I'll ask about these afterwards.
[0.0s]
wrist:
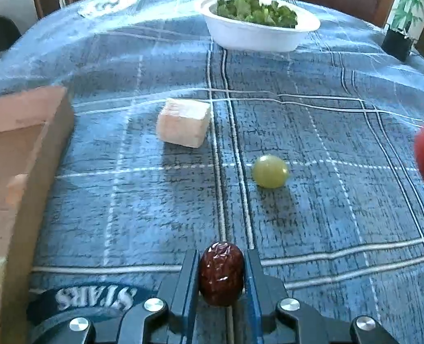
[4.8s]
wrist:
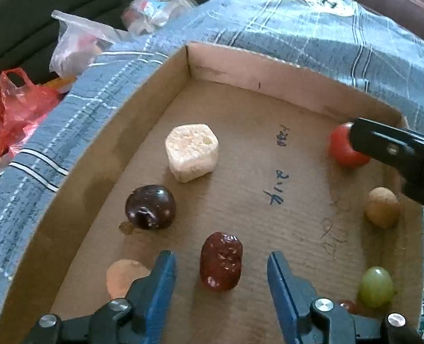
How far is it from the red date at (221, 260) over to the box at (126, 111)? ~11 centimeters
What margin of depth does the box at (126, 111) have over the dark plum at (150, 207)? ~3 centimeters
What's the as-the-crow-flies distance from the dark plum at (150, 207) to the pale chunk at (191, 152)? ~4 centimeters
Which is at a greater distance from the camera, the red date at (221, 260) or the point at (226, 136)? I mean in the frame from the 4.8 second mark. the point at (226, 136)
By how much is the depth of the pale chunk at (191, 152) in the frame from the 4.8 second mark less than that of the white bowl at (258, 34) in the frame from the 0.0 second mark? 8 centimeters
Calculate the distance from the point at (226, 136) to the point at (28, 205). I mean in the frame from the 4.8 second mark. ~15 centimeters
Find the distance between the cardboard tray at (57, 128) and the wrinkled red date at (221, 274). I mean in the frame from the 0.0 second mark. ~15 centimeters
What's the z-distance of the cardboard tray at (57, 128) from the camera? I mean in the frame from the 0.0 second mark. ~16 centimeters
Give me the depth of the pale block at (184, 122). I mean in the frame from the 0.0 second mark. ~16 centimeters
